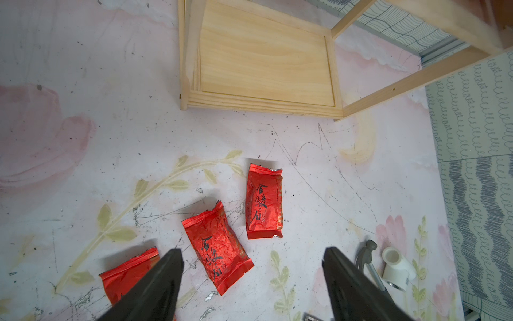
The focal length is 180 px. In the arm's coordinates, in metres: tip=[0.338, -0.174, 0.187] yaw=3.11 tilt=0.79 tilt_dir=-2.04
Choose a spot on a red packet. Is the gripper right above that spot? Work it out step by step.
Red packet: pixel (227, 262)
Spot straight below the gripper: (207, 225)
Gap right in the image: about 0.027 m
Gap up in the image: about -0.042 m
Image right, in the arm's axes = (cos(yaw), sin(yaw)) = (cos(3.11), sin(3.11)) = (-1.000, 0.032)
Image up, in the arm's axes = (-sin(yaw), cos(yaw)) = (-0.032, -1.000)
Move = gap right * image right + gap up * image up = 0.027 * (-1.000, 0.032) + (-0.042) * (-0.032, -1.000) = (-0.026, 0.043) m
Goal = tip + move = (0.338, -0.174) + (-0.026, 0.043) = (0.312, -0.131) m
Distance to move = sqrt((-0.026)^2 + 0.043^2) = 0.050 m
Lined up (within 0.02 m)? 0.050 >= 0.02, so no
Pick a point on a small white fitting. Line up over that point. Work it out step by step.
Small white fitting: pixel (399, 273)
Spot straight below the gripper: (207, 225)
Gap right in the image: about 0.367 m
Gap up in the image: about -0.097 m
Image right, in the arm's axes = (cos(yaw), sin(yaw)) = (cos(3.11), sin(3.11)) = (-1.000, 0.032)
Image up, in the arm's axes = (-sin(yaw), cos(yaw)) = (-0.032, -1.000)
Move = gap right * image right + gap up * image up = 0.367 * (-1.000, 0.032) + (-0.097) * (-0.032, -1.000) = (-0.364, 0.109) m
Goal = tip + move = (0.338, -0.174) + (-0.364, 0.109) = (-0.026, -0.065) m
Distance to move = sqrt((-0.364)^2 + 0.109^2) = 0.380 m
Lined up before the move (within 0.02 m)? 0.380 >= 0.02, so no
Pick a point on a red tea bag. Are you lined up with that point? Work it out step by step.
Red tea bag: pixel (120, 279)
Spot straight below the gripper: (207, 225)
Gap right in the image: about -0.087 m
Gap up in the image: about -0.049 m
Image right, in the arm's axes = (cos(yaw), sin(yaw)) = (cos(3.11), sin(3.11)) = (-1.000, 0.032)
Image up, in the arm's axes = (-sin(yaw), cos(yaw)) = (-0.032, -1.000)
Move = gap right * image right + gap up * image up = -0.087 * (-1.000, 0.032) + (-0.049) * (-0.032, -1.000) = (0.089, 0.046) m
Goal = tip + move = (0.338, -0.174) + (0.089, 0.046) = (0.427, -0.128) m
Distance to move = sqrt(0.089^2 + 0.046^2) = 0.100 m
Lined up (within 0.02 m)? 0.100 >= 0.02, so no
